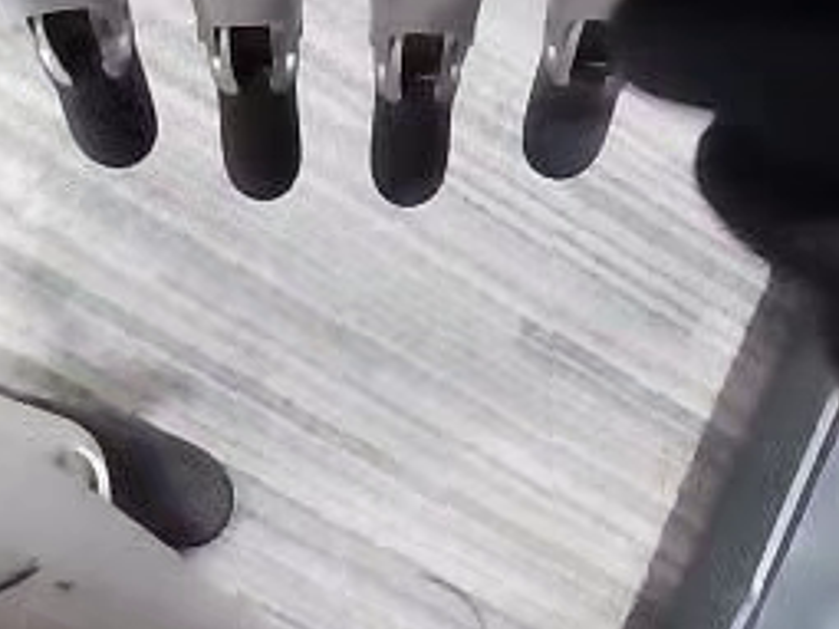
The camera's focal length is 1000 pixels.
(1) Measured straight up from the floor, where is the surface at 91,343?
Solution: 0.0 cm.
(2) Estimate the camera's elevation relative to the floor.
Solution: 61.1 cm.
